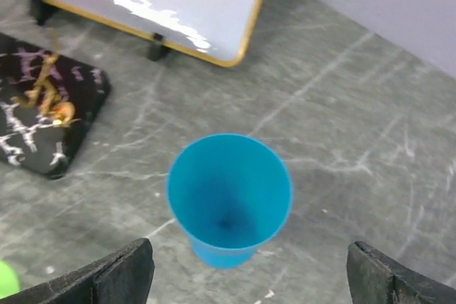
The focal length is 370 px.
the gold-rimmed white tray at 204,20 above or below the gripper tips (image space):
Above.
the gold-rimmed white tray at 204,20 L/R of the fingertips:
Left.
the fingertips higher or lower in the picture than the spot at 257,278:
Higher.
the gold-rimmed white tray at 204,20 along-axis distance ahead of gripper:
0.349 m.
